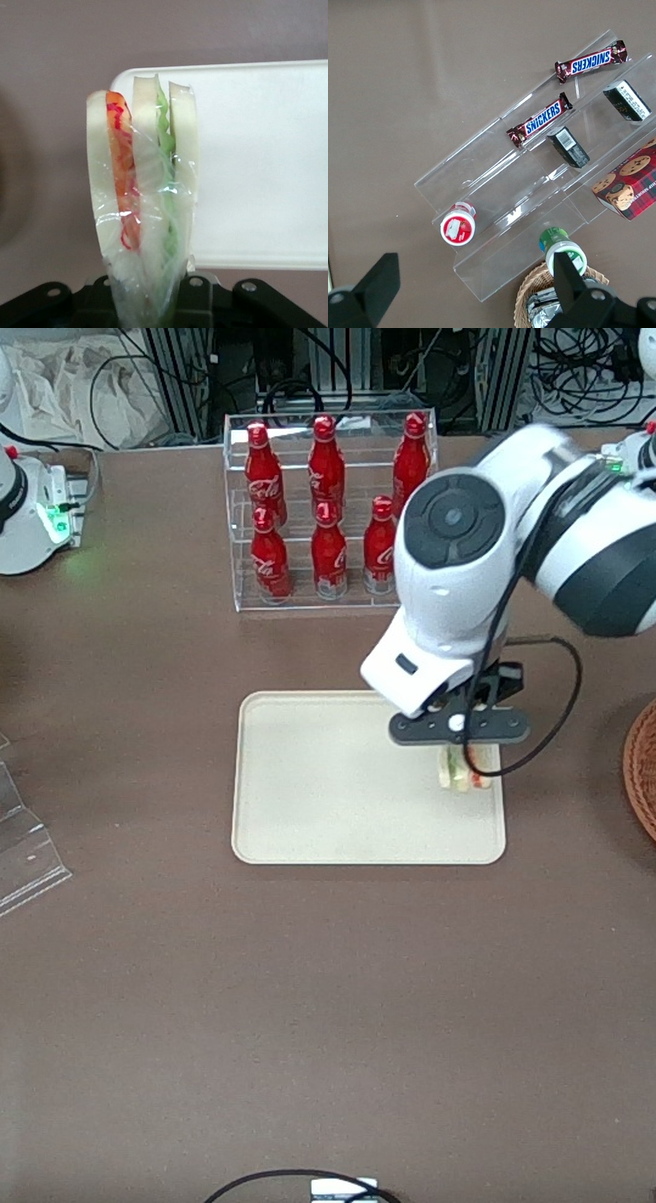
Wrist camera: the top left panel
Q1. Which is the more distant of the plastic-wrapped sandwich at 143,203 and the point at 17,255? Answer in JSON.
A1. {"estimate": "point at 17,255"}

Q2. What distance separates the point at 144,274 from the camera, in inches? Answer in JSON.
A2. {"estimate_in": 5.0}

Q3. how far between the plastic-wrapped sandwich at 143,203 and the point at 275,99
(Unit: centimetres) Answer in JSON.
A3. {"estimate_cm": 28.3}

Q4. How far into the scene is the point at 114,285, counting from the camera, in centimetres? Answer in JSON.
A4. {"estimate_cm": 12.9}

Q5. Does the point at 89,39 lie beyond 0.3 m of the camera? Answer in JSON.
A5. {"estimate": true}

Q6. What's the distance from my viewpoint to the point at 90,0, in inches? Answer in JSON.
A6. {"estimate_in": 14.5}

